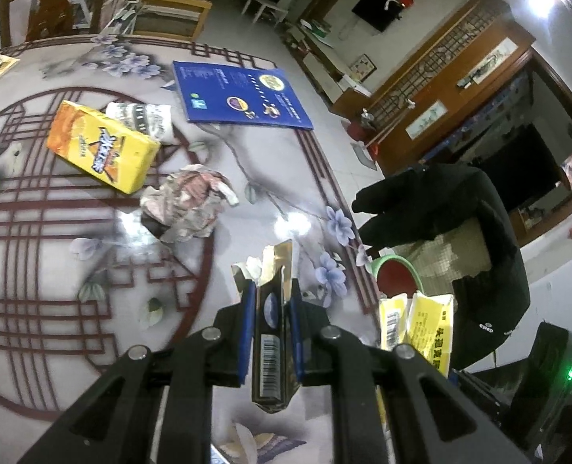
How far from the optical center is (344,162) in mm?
1957

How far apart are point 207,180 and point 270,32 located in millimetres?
4133

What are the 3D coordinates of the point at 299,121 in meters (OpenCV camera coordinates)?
(0.027, -0.209, 0.430)

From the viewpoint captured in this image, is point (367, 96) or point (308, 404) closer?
point (308, 404)

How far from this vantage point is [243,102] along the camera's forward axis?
369mm

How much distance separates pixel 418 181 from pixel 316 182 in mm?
459

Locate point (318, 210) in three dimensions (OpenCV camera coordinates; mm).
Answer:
(48, -32, 358)

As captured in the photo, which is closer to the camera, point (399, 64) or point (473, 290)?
point (473, 290)

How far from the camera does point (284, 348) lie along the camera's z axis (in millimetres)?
98

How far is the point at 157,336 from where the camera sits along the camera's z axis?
179 mm

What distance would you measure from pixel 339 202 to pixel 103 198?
0.340 meters

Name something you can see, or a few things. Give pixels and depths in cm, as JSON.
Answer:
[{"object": "brown packet", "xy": [271, 356], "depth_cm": 9.7}]

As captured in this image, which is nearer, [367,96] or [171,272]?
[171,272]

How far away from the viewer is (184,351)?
0.221ft

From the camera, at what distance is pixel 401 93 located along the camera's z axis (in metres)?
1.946

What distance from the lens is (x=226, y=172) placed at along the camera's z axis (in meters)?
0.298

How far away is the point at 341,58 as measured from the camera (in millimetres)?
2529

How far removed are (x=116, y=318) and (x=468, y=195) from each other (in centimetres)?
76.6
